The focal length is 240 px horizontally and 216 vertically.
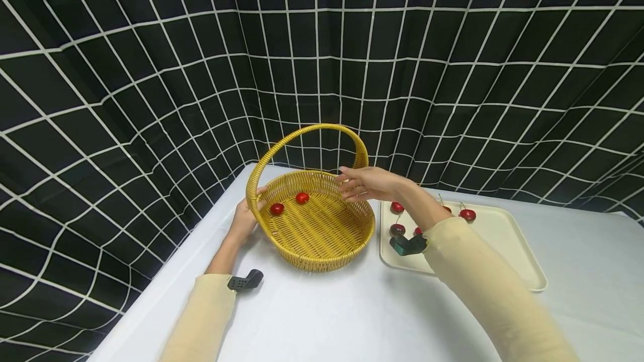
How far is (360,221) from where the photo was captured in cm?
55.3

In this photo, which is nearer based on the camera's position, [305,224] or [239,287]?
[239,287]

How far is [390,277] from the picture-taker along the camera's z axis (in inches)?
18.11

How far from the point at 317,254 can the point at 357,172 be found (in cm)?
20.7

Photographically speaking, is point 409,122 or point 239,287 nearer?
point 239,287

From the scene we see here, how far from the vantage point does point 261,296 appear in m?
0.43

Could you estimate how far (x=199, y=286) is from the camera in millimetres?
386

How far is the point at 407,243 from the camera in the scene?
1.197 feet

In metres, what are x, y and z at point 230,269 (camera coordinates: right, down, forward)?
(-0.157, 0.178, 0.434)

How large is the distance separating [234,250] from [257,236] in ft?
0.31

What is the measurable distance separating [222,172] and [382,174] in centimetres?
49.5

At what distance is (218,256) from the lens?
0.42 metres

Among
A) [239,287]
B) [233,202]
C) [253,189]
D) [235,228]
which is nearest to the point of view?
[253,189]

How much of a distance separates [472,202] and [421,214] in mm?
319

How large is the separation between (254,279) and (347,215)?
0.26 m

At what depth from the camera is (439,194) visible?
0.59m

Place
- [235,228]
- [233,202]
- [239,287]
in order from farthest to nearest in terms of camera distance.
1. [233,202]
2. [235,228]
3. [239,287]

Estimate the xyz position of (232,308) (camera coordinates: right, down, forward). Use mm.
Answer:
(-137, 231, 390)

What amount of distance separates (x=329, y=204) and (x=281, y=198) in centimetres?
12.2

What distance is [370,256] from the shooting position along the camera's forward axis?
0.49m

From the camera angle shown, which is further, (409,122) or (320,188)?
(320,188)

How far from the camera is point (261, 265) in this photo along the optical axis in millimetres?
488

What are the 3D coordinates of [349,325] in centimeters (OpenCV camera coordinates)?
(5.4, 26.5, 39.4)
